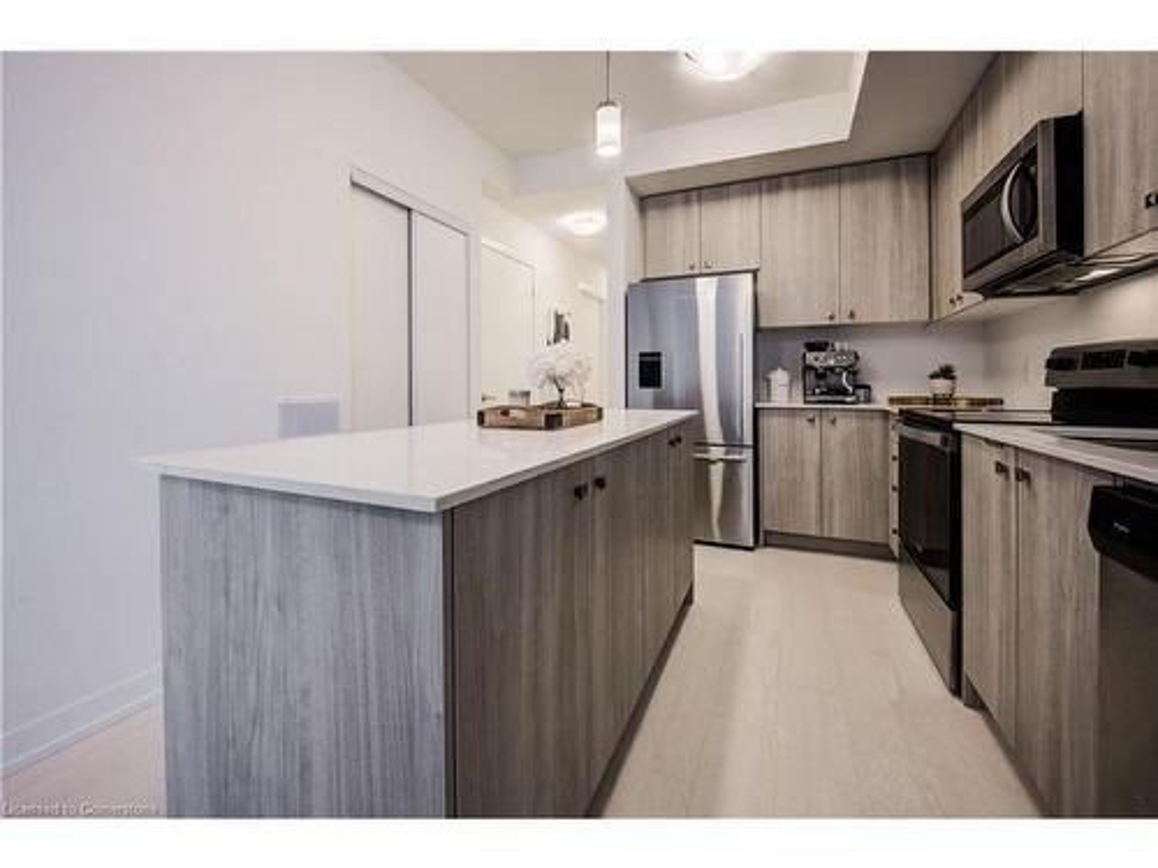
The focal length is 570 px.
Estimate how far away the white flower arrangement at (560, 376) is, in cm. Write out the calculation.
Edges: (563, 339), (563, 405)
Real size: about 22.4 cm
Apparent size = 405 - 339 = 66 px
Distance from the camera = focal length * real size / apparent size = 570 * 22.4 / 66 = 193.5 cm
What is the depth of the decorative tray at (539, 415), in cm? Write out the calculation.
Edges: (476, 417), (601, 417)
Real size: about 37.7 cm
Apparent size = 601 - 476 = 125 px
Distance from the camera = focal length * real size / apparent size = 570 * 37.7 / 125 = 171.9 cm
